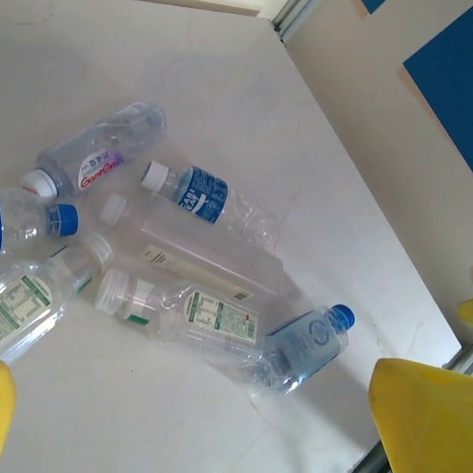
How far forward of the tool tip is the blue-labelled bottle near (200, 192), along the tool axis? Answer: Roughly 13 inches.
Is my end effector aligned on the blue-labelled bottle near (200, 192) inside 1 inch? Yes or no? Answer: no
